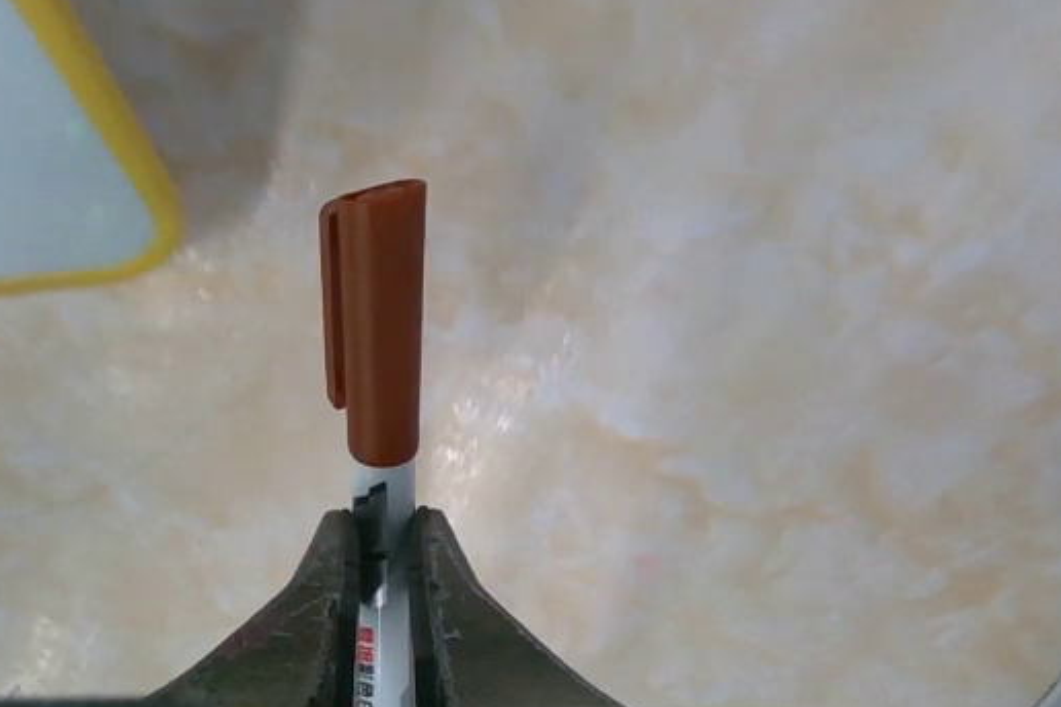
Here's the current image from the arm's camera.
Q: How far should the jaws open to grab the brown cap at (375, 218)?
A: 0.014 metres
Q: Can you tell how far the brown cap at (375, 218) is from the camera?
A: 0.115 metres
